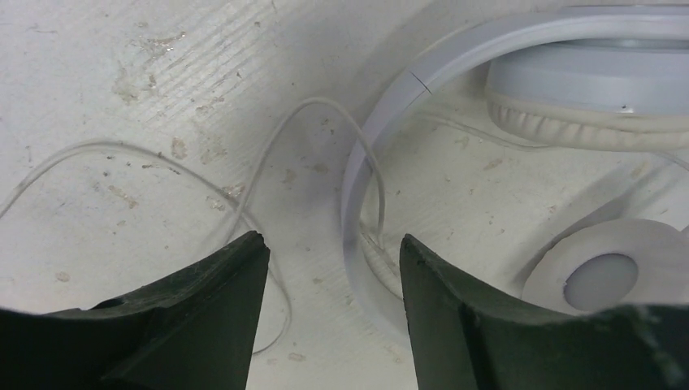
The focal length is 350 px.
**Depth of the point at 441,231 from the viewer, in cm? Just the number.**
21.2

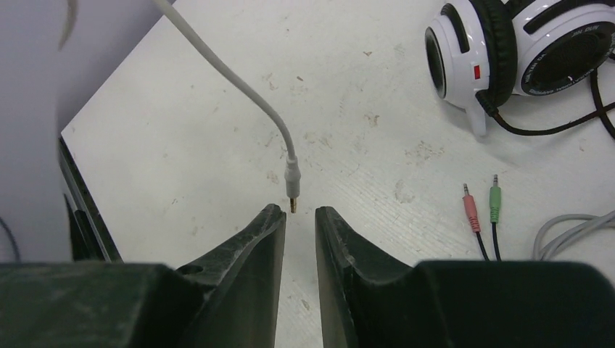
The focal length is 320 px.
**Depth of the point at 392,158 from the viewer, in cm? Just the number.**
33.0

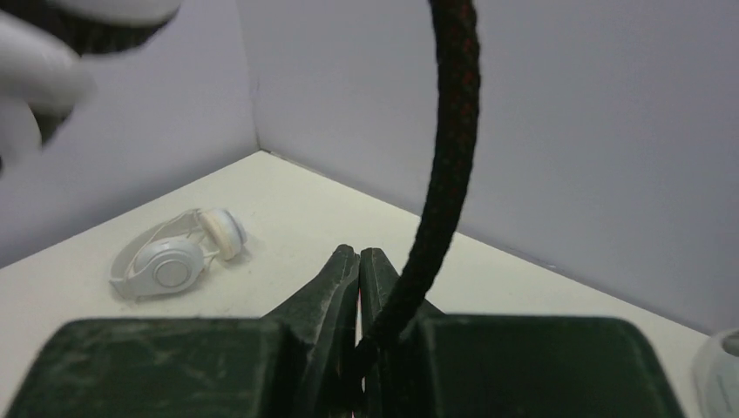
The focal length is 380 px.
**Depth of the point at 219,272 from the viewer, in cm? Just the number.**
59.5

